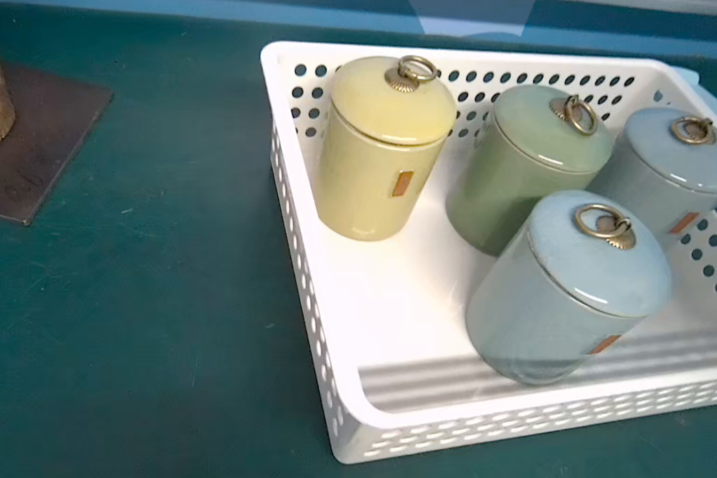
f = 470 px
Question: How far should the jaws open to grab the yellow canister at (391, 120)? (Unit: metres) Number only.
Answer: 0.069

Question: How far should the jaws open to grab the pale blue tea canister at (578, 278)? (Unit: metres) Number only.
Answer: 0.074

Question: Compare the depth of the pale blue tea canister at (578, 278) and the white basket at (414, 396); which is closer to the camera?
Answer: pale blue tea canister

